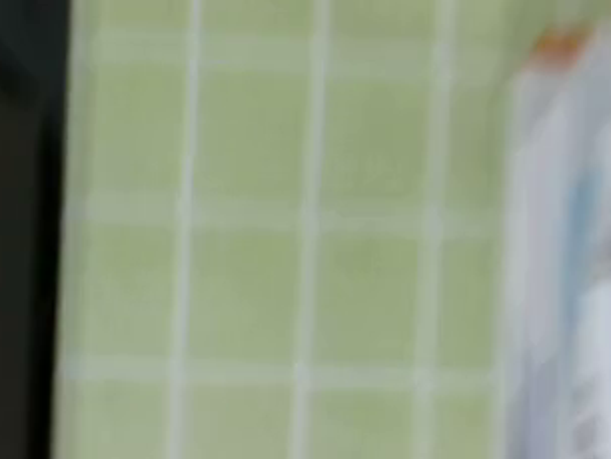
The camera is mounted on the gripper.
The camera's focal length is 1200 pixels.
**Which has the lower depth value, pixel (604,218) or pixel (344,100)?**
Pixel (604,218).

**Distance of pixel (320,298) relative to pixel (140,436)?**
Around 6.3 centimeters.

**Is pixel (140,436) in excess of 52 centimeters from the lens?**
No.

